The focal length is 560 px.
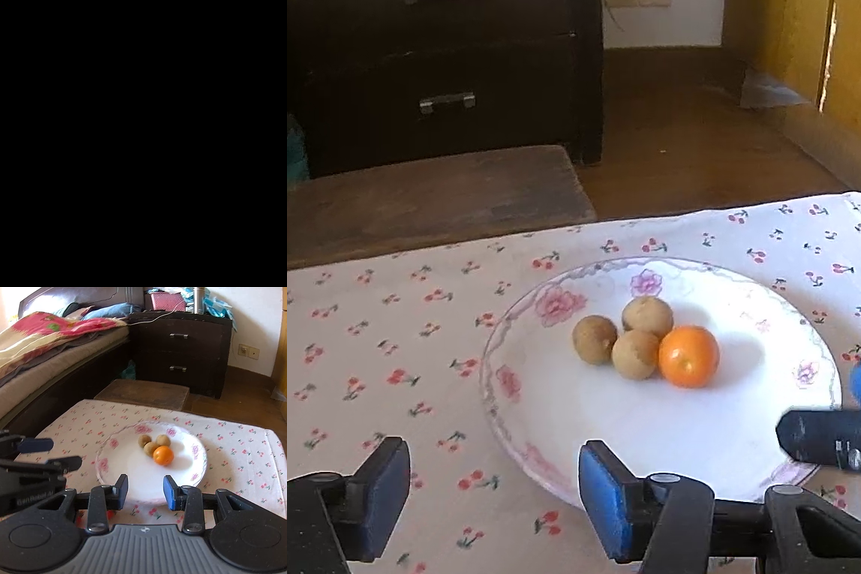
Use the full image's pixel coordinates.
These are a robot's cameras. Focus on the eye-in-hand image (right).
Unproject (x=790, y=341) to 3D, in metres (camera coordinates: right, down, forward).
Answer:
(0.124, 0.029, 0.302)

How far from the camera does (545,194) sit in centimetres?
47.9

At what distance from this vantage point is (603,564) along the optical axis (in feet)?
0.736

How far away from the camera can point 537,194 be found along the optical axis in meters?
0.479

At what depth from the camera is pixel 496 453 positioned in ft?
0.892

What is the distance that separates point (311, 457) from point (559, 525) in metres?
0.135

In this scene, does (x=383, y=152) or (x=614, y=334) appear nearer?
(x=614, y=334)

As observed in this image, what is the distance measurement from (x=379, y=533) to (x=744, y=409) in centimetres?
22.9

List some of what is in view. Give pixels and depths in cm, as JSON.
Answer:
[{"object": "cherry-print cloth", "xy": [350, 356], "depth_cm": 32.7}]

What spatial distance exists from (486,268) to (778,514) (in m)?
0.329

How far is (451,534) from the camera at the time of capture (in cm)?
23.2

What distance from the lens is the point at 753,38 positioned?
1217mm

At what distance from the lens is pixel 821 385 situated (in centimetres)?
27.0

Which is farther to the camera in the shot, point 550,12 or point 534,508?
point 550,12

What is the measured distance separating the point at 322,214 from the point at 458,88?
513 millimetres

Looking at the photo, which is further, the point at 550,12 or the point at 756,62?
the point at 756,62

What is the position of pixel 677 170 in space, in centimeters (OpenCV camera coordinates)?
(20.3, -22.5, 106.2)

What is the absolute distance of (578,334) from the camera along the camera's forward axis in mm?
308
